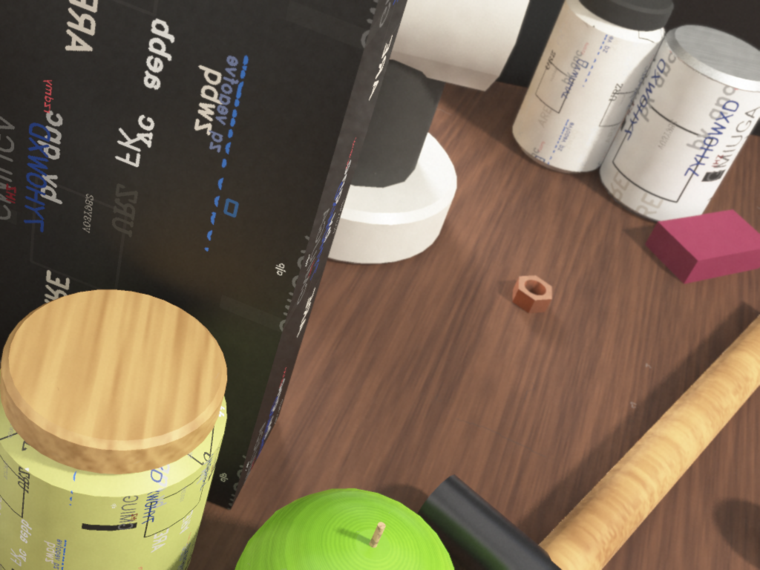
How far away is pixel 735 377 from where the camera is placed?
51.7 cm

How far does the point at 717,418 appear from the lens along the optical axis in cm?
49.4

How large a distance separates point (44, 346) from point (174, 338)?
40 millimetres

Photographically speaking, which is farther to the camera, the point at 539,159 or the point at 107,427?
the point at 539,159

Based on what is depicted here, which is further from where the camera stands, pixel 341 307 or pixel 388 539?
pixel 341 307

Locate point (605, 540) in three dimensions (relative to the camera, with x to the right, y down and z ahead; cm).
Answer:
(9.2, 10.5, 41.4)

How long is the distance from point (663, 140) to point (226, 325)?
0.377 m

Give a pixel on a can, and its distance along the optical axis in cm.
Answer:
[684,125], 61.5 cm

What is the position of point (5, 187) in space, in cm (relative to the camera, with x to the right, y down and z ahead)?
(-12.5, -3.3, 33.7)

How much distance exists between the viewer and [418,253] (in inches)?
22.34

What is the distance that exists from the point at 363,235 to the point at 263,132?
232 mm

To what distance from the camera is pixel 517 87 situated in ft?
2.486

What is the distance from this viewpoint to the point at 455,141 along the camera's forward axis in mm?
672

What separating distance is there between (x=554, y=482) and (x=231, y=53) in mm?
266

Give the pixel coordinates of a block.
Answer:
[706, 246]

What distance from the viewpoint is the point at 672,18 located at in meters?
0.733

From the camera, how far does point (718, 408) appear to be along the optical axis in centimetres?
49.7

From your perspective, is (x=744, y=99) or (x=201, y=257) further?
(x=744, y=99)

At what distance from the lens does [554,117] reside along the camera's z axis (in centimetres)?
65.2
